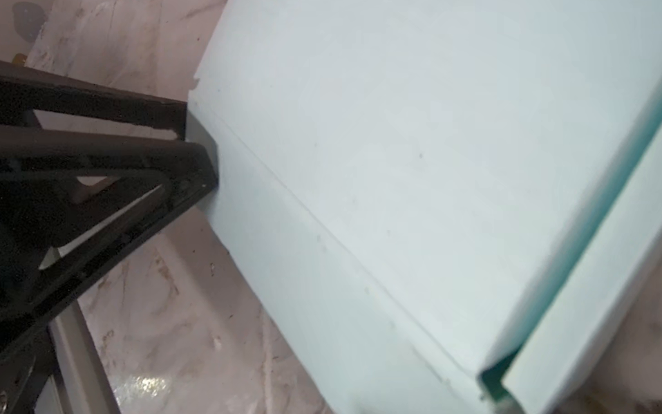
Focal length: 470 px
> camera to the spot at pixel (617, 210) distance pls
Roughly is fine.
0.07 meters
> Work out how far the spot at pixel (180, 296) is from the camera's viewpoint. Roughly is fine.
0.23 meters
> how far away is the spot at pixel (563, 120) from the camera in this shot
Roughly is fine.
0.07 meters
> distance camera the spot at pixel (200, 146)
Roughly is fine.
0.16 meters
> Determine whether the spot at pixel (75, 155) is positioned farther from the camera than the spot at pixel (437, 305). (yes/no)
yes
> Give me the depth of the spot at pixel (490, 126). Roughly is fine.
0.08 meters
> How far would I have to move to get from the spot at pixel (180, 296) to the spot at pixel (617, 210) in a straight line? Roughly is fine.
0.20 meters
